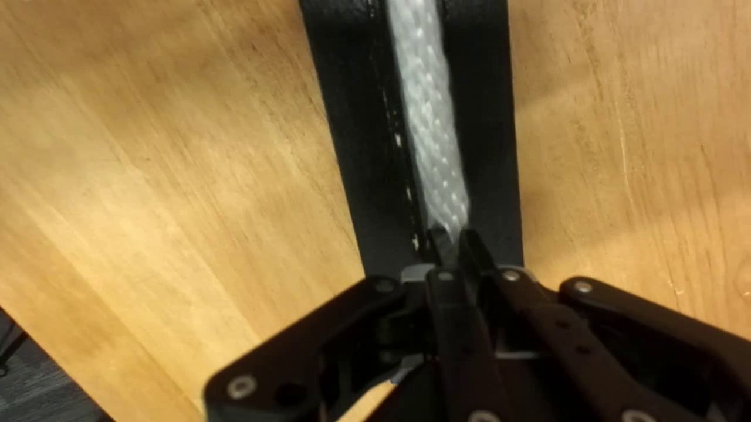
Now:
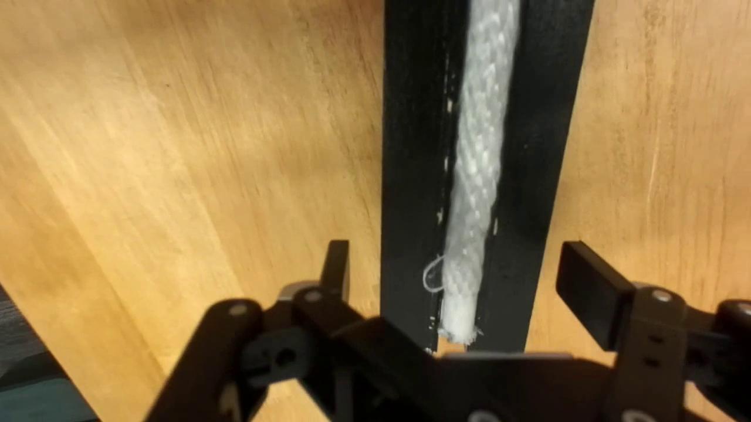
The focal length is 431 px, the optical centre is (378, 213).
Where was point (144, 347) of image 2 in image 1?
[179, 393]
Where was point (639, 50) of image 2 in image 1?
[577, 39]
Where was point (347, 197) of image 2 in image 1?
[328, 229]
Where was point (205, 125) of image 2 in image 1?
[187, 187]
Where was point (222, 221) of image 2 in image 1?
[221, 270]
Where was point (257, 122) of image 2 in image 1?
[231, 176]
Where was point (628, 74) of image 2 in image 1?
[572, 65]
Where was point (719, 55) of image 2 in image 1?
[663, 28]
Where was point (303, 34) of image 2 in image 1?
[253, 90]
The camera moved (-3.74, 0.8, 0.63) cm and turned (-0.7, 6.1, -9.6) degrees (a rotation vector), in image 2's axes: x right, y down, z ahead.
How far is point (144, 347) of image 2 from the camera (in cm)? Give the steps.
Match in image 1: (179, 393)
Lens distortion: small
With the camera's turn undone = (179, 393) rotated by (0.7, -6.1, 9.6) degrees = (92, 356)
Shift in x = 92 - 144 = -52 px
Pixels from centre = 92 - 378 = -286 px
Depth = (focal length × move right - pixels from centre × move ahead) / shift = (431 × (-3.74) - (-286) × 0.63) / (-52) = (-1611.94 - (-180.18)) / (-52) = -1431.76 / (-52) = 27.5 cm
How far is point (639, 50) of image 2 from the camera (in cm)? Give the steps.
Match in image 1: (577, 39)
Lens distortion: small
With the camera's turn undone = (577, 39) rotated by (0.7, -6.1, 9.6) degrees = (550, 71)
Shift in x = 550 - 639 = -89 px
Pixels from centre = 550 - 378 = 172 px
Depth = (focal length × move right - pixels from centre × move ahead) / shift = (431 × (-3.74) - 172 × 0.63) / (-89) = (-1611.94 - 108.36) / (-89) = -1720.3 / (-89) = 19.3 cm
